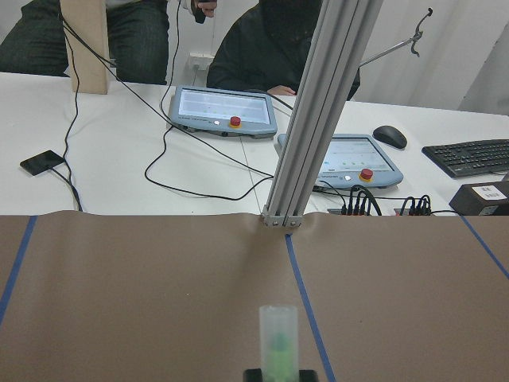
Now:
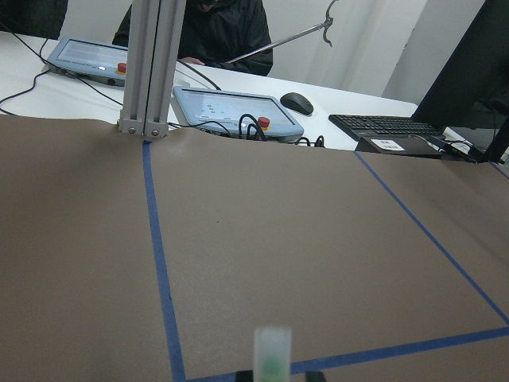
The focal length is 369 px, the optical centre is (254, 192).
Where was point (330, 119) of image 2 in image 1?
[424, 153]
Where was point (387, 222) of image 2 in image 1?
[503, 307]
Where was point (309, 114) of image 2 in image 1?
[403, 148]
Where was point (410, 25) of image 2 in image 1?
[503, 20]
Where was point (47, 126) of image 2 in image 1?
[210, 225]
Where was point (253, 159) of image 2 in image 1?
[375, 241]
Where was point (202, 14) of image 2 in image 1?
[293, 44]
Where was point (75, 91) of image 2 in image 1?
[198, 149]
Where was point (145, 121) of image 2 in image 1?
[286, 215]
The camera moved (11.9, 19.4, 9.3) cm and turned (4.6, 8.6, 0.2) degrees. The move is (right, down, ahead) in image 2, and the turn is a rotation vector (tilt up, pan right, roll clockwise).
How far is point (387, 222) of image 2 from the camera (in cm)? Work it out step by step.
Match in image 1: (503, 307)
Lens distortion: small
Without the rotation = (503, 307) rotated by (-4.6, -8.6, -0.2) degrees = (435, 328)
Parallax in y = 328 − 222 = 106 px
Pixels from centre = 328 − 192 = 136 px
Depth = (focal length × move down − pixels from centre × move ahead) ÷ parallax = (369 × 19.4 − 136 × 9.3) ÷ 106 = (7158.6 − 1264.8) ÷ 106 = 5893.8 ÷ 106 = 55.6 cm
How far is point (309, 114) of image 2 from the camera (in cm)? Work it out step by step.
Match in image 1: (403, 148)
Lens distortion: small
Without the rotation = (403, 148) rotated by (-4.6, -8.6, -0.2) degrees = (341, 179)
Parallax in y = 179 − 114 = 65 px
Pixels from centre = 179 − 192 = -13 px
Depth = (focal length × move down − pixels from centre × move ahead) ÷ parallax = (369 × 19.4 − (-13) × 9.3) ÷ 65 = (7158.6 − (-120.9)) ÷ 65 = 7279.5 ÷ 65 = 112.0 cm
